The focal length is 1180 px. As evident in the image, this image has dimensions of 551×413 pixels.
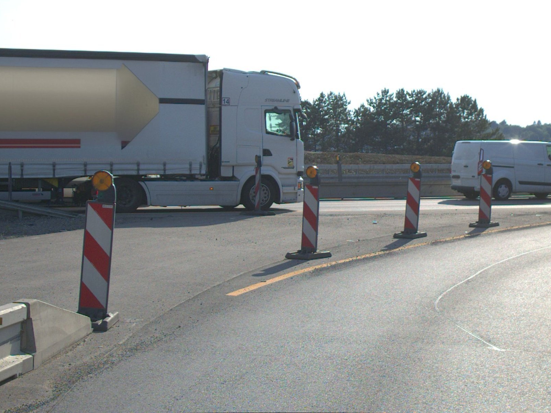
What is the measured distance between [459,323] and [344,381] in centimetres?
388

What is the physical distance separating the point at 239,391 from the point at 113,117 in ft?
71.5

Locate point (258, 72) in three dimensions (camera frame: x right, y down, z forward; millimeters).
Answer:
(-455, -3568, 31571)

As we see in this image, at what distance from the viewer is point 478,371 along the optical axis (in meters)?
9.63

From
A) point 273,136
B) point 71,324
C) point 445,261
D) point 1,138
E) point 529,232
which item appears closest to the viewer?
point 71,324

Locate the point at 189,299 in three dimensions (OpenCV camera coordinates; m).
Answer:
(-1.01, 1.08, 13.79)

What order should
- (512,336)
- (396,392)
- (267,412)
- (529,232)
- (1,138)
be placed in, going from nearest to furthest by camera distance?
(267,412)
(396,392)
(512,336)
(529,232)
(1,138)

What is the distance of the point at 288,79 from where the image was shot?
31617 mm

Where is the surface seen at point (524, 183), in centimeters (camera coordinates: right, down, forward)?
(821, -74, 3893)

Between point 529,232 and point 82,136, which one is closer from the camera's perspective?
point 529,232

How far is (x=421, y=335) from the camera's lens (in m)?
11.6

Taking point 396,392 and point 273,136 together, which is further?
point 273,136

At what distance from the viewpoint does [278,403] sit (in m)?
7.90

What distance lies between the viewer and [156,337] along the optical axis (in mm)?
10891

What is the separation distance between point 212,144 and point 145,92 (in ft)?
7.36

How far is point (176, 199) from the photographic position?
99.6ft

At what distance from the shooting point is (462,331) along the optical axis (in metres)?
11.9

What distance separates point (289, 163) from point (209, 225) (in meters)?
6.46

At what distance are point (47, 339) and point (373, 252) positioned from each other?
38.7 ft

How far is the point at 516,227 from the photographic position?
85.8 ft

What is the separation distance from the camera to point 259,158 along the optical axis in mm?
31237

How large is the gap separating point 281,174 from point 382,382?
2261cm
